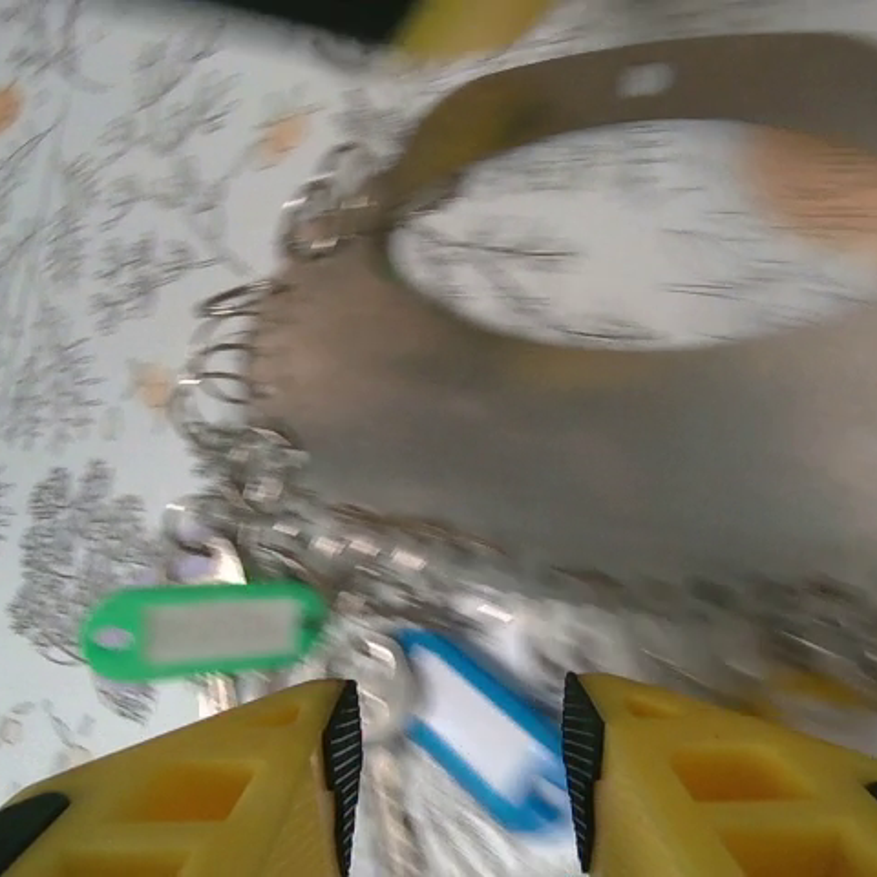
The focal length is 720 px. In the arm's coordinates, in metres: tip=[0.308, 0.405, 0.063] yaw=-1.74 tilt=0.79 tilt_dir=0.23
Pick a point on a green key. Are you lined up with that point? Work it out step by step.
Green key: pixel (201, 631)
Going straight down, the gripper lands at: (551, 686)
Error right in the picture ≈ -0.066 m
Error up in the picture ≈ 0.012 m
Picture right, in the arm's axes = (cos(yaw), sin(yaw)) = (cos(-1.74), sin(-1.74)) = (-0.168, -0.986)
Picture up, in the arm's axes = (-sin(yaw), cos(yaw)) = (0.986, -0.168)
Move = error right * picture right + error up * picture up = -0.066 * (-0.168, -0.986) + 0.012 * (0.986, -0.168) = (0.023, 0.063) m
New position = tip + move = (0.308, 0.405) + (0.023, 0.063) = (0.331, 0.468) m
Distance to move = sqrt(0.023^2 + 0.063^2) = 0.067 m
Lined up (within 0.02 m)? 0.067 >= 0.02, so no
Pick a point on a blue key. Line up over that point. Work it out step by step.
Blue key: pixel (475, 722)
Going straight down, the gripper lands at: (551, 686)
Error right in the picture ≈ -0.015 m
Error up in the picture ≈ -0.007 m
Picture right, in the arm's axes = (cos(yaw), sin(yaw)) = (cos(-1.74), sin(-1.74)) = (-0.168, -0.986)
Picture up, in the arm's axes = (-sin(yaw), cos(yaw)) = (0.986, -0.168)
Move = error right * picture right + error up * picture up = -0.015 * (-0.168, -0.986) + (-0.007) * (0.986, -0.168) = (-0.004, 0.016) m
New position = tip + move = (0.308, 0.405) + (-0.004, 0.016) = (0.304, 0.421) m
Distance to move = sqrt((-0.004)^2 + 0.016^2) = 0.016 m
Lined up before the move (within 0.02 m)? 0.016 < 0.02, so yes
